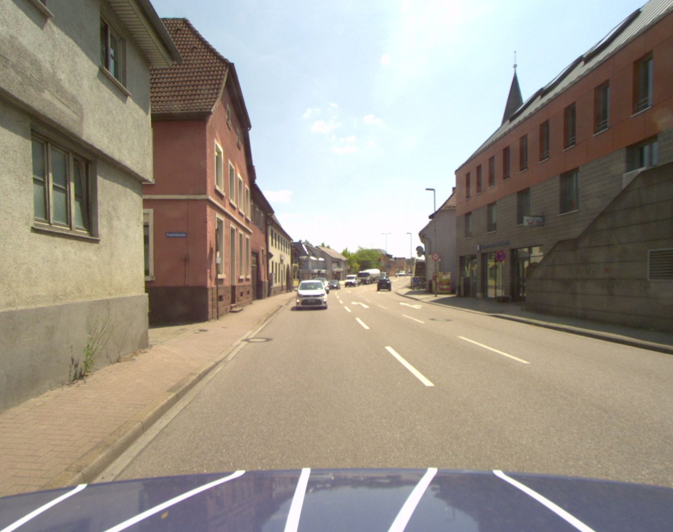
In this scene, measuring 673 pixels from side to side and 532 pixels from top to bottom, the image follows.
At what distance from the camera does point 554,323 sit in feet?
42.6

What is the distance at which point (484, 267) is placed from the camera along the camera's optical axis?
25.2 metres

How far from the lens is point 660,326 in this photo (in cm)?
1029

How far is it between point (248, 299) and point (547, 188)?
610 inches

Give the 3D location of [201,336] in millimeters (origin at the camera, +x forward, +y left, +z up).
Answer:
(10155, 3862, -1992)

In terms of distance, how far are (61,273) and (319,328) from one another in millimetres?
8375

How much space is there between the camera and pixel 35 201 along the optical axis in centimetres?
436

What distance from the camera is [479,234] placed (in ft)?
84.2

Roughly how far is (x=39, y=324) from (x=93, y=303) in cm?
126

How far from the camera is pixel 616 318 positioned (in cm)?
1169

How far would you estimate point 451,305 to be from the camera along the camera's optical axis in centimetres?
2146

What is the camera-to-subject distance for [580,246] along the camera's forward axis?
43.4 ft

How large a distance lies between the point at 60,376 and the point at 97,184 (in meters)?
2.92

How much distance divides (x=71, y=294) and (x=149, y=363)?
2.26m

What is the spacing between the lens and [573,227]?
54.7ft

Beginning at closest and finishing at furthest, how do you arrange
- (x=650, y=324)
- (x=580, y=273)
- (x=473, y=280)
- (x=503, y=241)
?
(x=650, y=324) → (x=580, y=273) → (x=503, y=241) → (x=473, y=280)

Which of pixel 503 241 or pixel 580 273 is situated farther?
pixel 503 241

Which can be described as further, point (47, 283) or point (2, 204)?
point (47, 283)

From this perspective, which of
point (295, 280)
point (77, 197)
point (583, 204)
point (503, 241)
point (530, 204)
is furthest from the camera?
point (295, 280)

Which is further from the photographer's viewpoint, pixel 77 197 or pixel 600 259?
pixel 600 259

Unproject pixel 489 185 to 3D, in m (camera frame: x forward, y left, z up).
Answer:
(24.13, -9.25, 4.88)

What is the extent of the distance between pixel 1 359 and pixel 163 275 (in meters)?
8.34

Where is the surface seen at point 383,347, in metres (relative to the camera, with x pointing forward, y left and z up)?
(8.78, -1.05, -1.93)
